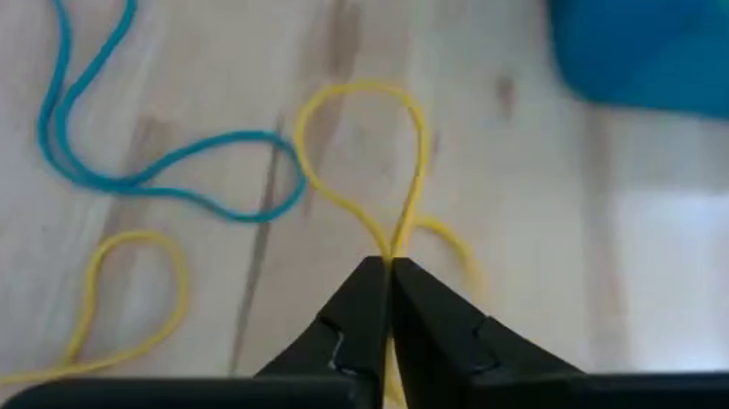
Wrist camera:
Prompt: For pixel column 279, row 333 and pixel column 433, row 340, which is farther from the camera?
Response: Pixel column 279, row 333.

Prompt: I want the depth gap: how far behind pixel column 180, row 357 is pixel column 187, row 62? No need to be exact.
Response: 25 millimeters.

Prompt: Can you tell if pixel column 175, row 49 is closer to the camera than pixel column 57, row 218? Write 1 for yes and 0 for no.
Response: 0

Prompt: Tell me the distance from the camera to pixel column 386, row 390. No need to be exact.
Response: 144 millimeters.

Prompt: Could you tell me how far apart pixel column 180, row 357 and pixel column 187, row 62 really are? No need to be exact.
Response: 95 millimeters.

